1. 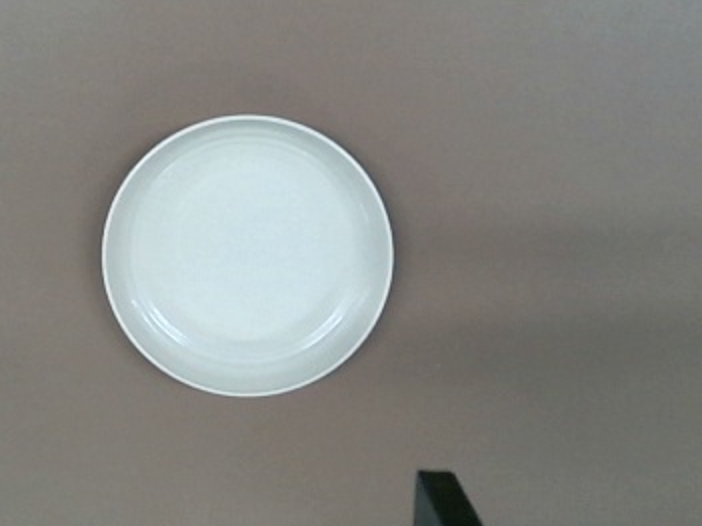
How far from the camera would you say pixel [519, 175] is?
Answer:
22.1 inches
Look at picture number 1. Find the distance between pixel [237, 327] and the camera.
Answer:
21.9 inches
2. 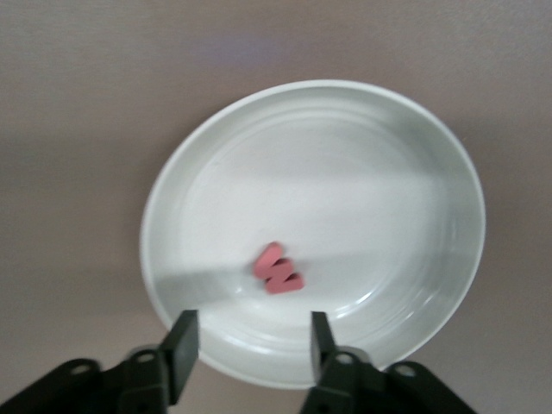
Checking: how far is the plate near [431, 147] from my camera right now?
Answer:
7.3 inches
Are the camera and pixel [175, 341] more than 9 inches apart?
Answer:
nope
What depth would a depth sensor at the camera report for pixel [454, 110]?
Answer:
7.7 inches
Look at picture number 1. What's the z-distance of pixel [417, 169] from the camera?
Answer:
21.6 inches
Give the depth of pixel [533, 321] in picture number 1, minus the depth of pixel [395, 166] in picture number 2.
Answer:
15.4 inches
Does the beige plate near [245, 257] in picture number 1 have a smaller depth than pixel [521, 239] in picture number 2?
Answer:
nope
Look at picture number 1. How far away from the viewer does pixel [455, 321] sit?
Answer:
22.9 inches
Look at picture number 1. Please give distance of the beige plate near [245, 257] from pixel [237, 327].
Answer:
2.1 inches
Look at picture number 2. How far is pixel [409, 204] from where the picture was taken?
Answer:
8.2 inches
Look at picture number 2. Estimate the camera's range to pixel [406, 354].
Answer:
8.9 inches
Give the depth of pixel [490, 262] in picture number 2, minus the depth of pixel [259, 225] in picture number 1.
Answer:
-12.1 inches
